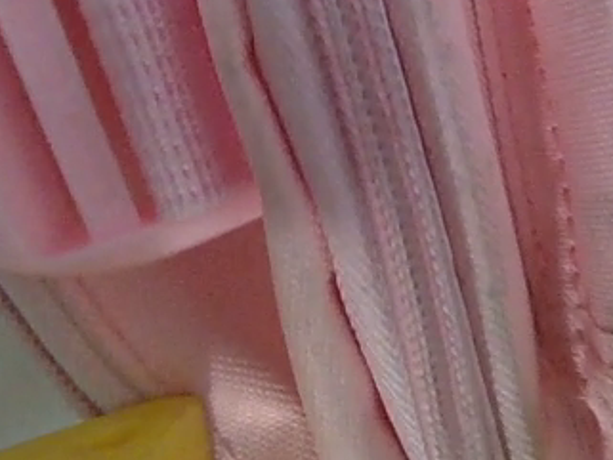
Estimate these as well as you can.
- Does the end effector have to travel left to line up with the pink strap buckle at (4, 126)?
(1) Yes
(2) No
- 1
